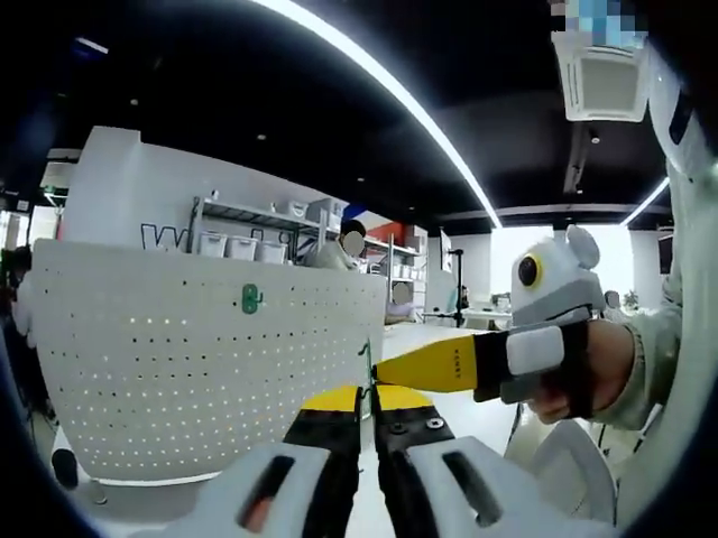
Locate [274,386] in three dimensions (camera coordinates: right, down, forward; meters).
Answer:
(-0.147, 0.186, 0.345)

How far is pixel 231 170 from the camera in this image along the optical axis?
8.044 feet

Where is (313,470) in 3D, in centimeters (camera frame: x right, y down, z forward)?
(-1.3, 5.0, 4.4)

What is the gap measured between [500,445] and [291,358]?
48.0 cm

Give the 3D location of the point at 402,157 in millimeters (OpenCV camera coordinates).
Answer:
(524, -1557, 2878)

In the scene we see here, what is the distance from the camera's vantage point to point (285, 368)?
1.194 ft

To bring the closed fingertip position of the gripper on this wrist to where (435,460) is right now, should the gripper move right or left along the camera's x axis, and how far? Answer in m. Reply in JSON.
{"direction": "right", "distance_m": 0.022}

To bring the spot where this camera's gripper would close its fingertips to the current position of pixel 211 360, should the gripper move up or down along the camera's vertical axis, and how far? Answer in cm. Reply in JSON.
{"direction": "down", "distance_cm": 7.1}

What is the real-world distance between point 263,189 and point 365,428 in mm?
3074

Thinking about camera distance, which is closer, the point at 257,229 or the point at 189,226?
the point at 189,226

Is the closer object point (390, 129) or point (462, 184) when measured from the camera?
point (390, 129)

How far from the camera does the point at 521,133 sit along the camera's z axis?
2.00m

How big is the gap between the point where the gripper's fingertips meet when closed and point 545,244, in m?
0.15

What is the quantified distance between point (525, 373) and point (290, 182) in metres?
3.55

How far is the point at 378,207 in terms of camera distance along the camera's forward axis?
4.49 metres

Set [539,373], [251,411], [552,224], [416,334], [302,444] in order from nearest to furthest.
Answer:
[302,444] < [539,373] < [251,411] < [416,334] < [552,224]

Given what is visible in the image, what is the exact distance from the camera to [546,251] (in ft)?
0.43

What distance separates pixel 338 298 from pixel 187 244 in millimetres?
2485

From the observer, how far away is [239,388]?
11.70 inches

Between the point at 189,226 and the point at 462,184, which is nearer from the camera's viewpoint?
the point at 189,226

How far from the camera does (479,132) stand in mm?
2185

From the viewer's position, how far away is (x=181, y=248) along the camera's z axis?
79.89 inches

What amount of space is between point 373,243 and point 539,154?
293.1 centimetres

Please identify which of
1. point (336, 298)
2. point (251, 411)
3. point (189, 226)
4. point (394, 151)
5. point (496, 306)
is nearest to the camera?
point (251, 411)

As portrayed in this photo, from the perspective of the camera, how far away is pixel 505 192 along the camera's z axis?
11.633ft

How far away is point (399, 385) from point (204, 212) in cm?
270.9

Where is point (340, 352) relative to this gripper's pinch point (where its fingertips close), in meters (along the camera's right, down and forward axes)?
(-0.043, 0.109, 0.340)
